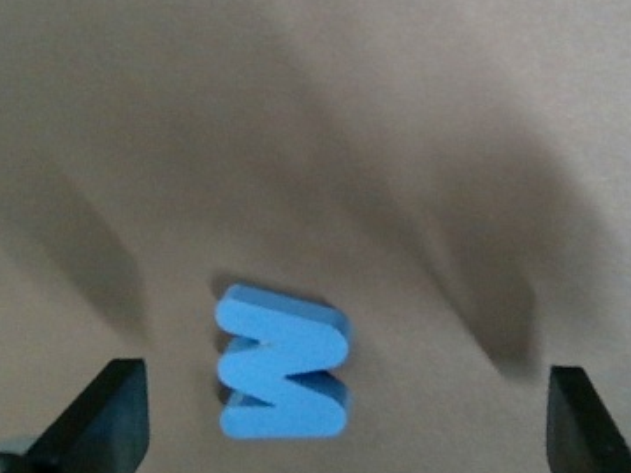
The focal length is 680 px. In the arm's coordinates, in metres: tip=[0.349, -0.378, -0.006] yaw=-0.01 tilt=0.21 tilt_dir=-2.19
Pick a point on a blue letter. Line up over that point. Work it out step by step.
Blue letter: at (283, 349)
Spot straight below the gripper: (349, 398)
Offset right in the image ~ -0.014 m
Offset up in the image ~ 0.014 m
Image right, in the arm's axes = (cos(yaw), sin(yaw)) = (cos(-0.01), sin(-0.01)) = (1.000, -0.010)
Image up, in the arm's axes = (-sin(yaw), cos(yaw)) = (0.010, 1.000)
Move = offset right * image right + offset up * image up = -0.014 * (1.000, -0.010) + 0.014 * (0.010, 1.000) = (-0.014, 0.014) m
New position = tip + move = (0.349, -0.378) + (-0.014, 0.014) = (0.335, -0.364) m
Distance to move = sqrt((-0.014)**2 + 0.014**2) = 0.01980 m
Lined up before the move (within 0.02 m)? 0.01980 < 0.02, so yes
